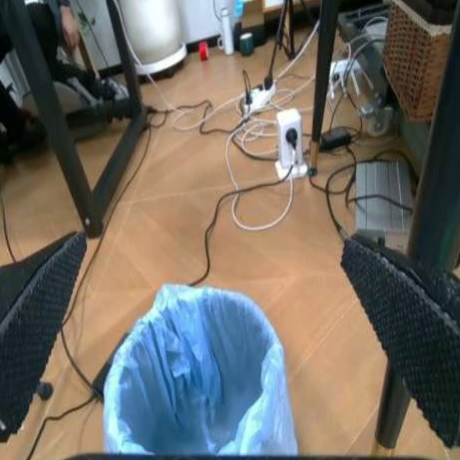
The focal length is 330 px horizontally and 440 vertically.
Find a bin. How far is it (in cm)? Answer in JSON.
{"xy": [195, 383], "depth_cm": 56.4}
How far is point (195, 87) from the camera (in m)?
1.92
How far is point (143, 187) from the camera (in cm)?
130.4
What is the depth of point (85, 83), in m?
1.71
